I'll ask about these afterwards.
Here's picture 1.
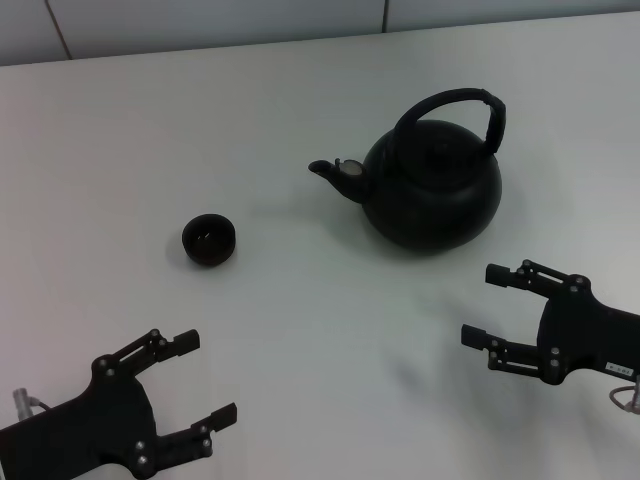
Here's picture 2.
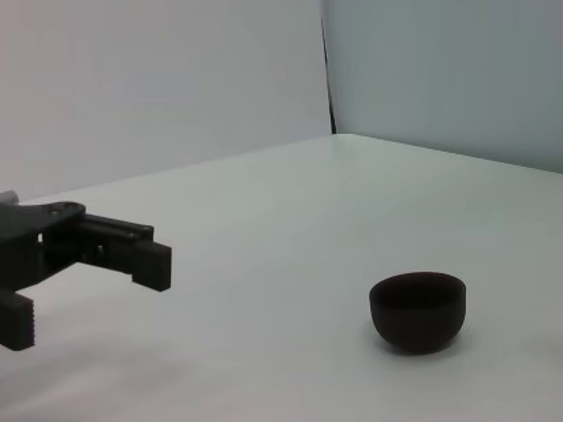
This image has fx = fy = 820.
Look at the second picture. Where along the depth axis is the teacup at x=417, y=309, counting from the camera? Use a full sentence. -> Looking through the camera, the teacup at x=417, y=309 is about 0.46 meters away.
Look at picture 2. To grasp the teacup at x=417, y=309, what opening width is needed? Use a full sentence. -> The physical width of the teacup at x=417, y=309 comes out to 0.05 meters.
